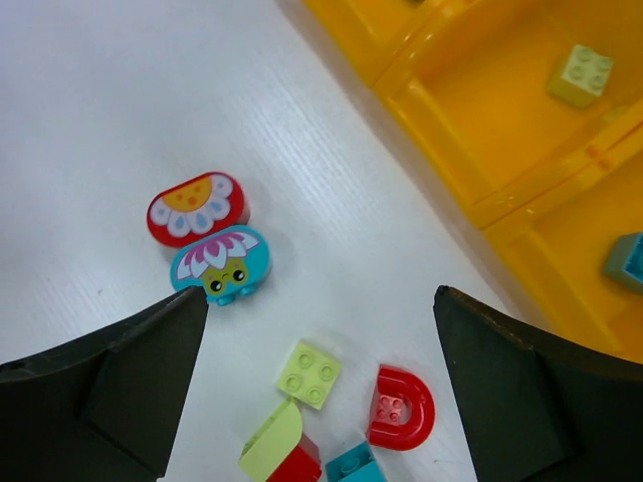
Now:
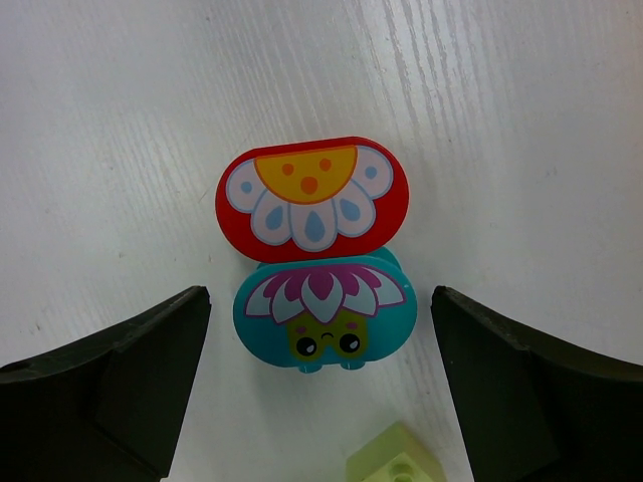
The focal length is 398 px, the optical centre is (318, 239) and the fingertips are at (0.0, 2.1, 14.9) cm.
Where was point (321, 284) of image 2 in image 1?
[213, 248]
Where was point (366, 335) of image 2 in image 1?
[245, 268]
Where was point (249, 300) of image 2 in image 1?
[178, 270]
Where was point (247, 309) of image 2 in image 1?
[178, 275]
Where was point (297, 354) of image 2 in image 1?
[212, 292]
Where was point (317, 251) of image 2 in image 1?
[206, 232]
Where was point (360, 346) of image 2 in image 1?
[244, 275]
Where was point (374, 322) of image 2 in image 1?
[247, 259]
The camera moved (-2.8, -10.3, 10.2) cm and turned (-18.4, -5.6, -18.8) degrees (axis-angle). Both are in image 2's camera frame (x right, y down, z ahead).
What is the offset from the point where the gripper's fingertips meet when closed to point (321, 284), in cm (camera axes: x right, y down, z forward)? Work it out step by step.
In image 1: (213, 248)
Lens distortion: small
Corrected for the turn = (213, 248) rotated by (18.4, 5.6, 18.8) degrees = (273, 90)
Disparity in y = 90 - 284 = -194 px
Pixels from centre = 90 - 239 = -149 px
Depth = (focal length × move down - pixels from centre × move ahead) / disparity = (398 × (-10.3) - (-149) × 10.2) / (-194) = (-4099.4 - (-1519.8)) / (-194) = -2579.6 / (-194) = 13.3 cm
Right of the camera = (x - centre x) × depth / focal length = (321 - 318) × 13.3 / 398 = 0.1 cm
Down from the camera = (y - centre y) × depth / focal length = (284 - 239) × 13.3 / 398 = 1.5 cm
From the fingertips = (right, down, depth) - fingertips = (0.1, 1.5, 13.3) - (0.0, 2.1, 14.9) = (0.1, -0.6, -1.6) cm
Is that point where the fingertips would close? maybe
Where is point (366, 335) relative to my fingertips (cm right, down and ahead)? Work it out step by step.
In image 1: (245, 268)
Lens distortion: small
Corrected for the turn = (245, 268) rotated by (18.4, 5.6, 18.8) degrees = (298, 121)
Disparity in y = 121 - 335 = -214 px
Pixels from centre = 121 - 239 = -118 px
Depth = (focal length × move down - pixels from centre × move ahead) / disparity = (398 × (-10.3) - (-118) × 10.2) / (-214) = (-4099.4 - (-1203.6)) / (-214) = -2895.8 / (-214) = 13.5 cm
Right of the camera = (x - centre x) × depth / focal length = (366 - 318) × 13.5 / 398 = 1.6 cm
Down from the camera = (y - centre y) × depth / focal length = (335 - 239) × 13.5 / 398 = 3.3 cm
From the fingertips = (right, down, depth) - fingertips = (1.6, 3.3, 13.5) - (0.0, 2.1, 14.9) = (1.6, 1.2, -1.4) cm
Is that point where the fingertips would close? yes
